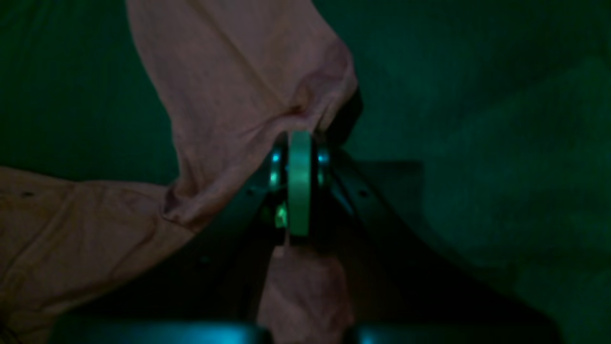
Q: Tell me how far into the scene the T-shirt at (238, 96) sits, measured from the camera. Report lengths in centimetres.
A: 16.6 centimetres
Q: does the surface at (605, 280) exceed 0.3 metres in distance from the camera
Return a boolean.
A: false
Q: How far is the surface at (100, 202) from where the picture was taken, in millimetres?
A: 216 millimetres
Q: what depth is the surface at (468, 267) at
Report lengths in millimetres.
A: 158 millimetres
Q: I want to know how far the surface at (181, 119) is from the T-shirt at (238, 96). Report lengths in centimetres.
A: 4.4 centimetres
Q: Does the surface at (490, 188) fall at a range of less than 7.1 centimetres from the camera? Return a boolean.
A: false
